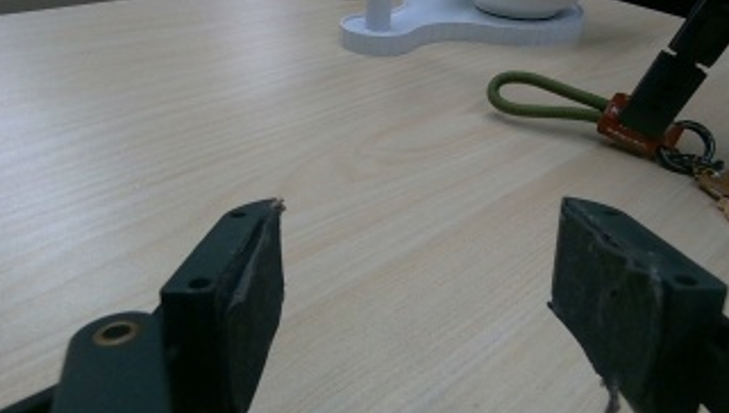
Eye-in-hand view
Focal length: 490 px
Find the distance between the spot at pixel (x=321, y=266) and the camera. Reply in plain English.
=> The spot at pixel (x=321, y=266) sits 0.190 m from the camera.
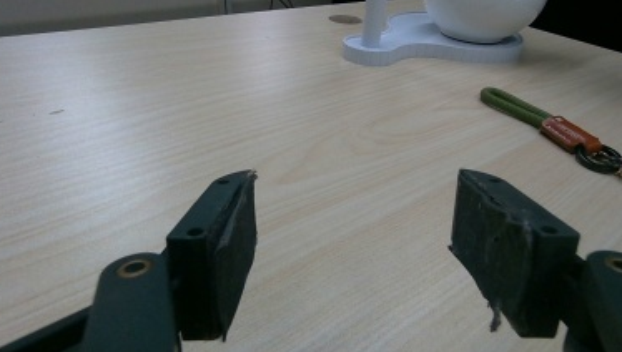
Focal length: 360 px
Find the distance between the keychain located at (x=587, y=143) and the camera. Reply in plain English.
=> The keychain located at (x=587, y=143) sits 0.239 m from the camera.
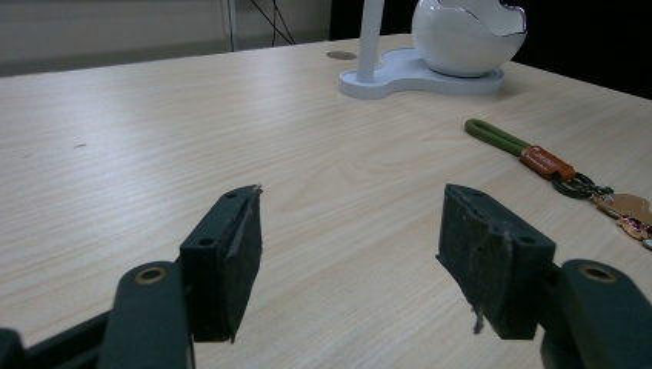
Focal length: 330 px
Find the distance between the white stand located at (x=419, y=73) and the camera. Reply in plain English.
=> The white stand located at (x=419, y=73) sits 0.417 m from the camera.
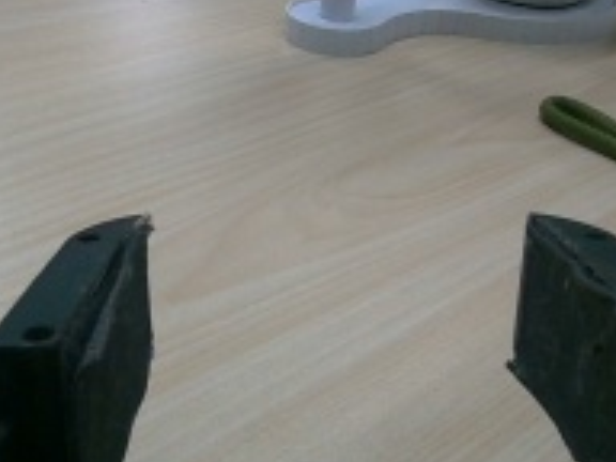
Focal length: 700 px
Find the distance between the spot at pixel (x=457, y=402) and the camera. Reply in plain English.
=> The spot at pixel (x=457, y=402) sits 0.196 m from the camera.
